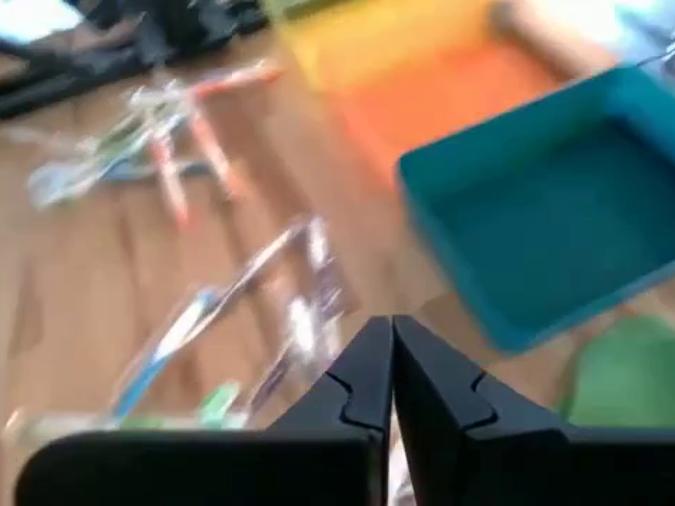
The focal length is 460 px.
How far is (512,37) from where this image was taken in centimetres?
54.6

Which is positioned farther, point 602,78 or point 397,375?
point 602,78

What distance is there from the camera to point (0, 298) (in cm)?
44.4

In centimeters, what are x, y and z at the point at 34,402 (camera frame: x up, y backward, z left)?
(-12.3, -38.2, 24.9)

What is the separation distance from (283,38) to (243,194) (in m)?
0.244

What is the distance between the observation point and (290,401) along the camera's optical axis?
351 mm

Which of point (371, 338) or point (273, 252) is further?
point (273, 252)

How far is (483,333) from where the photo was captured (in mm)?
359

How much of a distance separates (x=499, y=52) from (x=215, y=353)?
465 millimetres

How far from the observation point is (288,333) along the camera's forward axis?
38.2 centimetres

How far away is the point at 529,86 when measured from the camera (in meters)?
0.502

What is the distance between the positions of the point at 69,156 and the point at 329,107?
0.971 ft

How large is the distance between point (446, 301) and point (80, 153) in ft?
1.387

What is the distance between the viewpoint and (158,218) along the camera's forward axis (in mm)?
472

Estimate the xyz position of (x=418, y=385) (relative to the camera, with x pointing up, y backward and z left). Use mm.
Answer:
(-22, -77, -14)

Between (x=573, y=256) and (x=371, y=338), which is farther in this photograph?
(x=573, y=256)

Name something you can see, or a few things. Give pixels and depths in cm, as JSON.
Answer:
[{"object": "blue tray", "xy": [598, 197], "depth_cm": 41.0}]

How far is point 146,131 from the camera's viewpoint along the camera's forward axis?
50.8 cm
